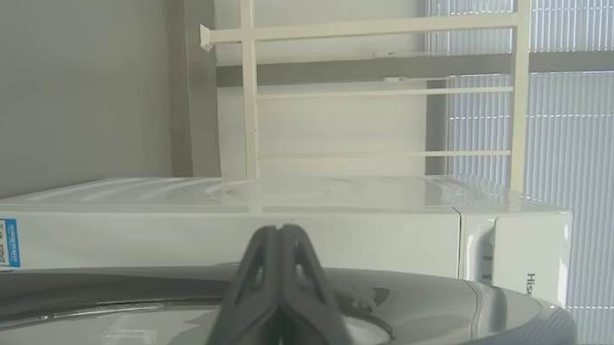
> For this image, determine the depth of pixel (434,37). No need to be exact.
112 cm
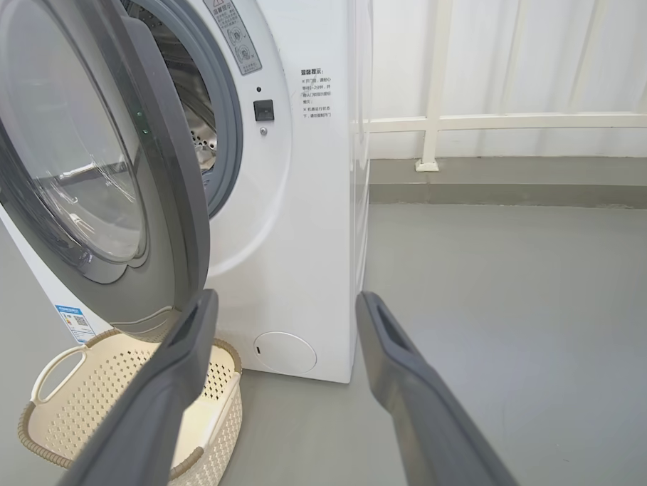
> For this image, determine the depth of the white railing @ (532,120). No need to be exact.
109 cm
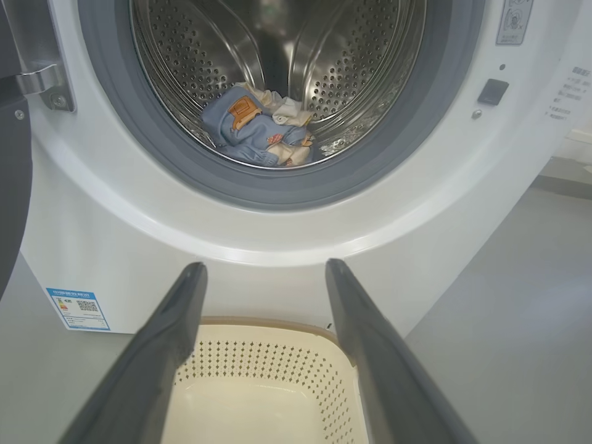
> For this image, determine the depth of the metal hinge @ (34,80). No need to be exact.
21 cm
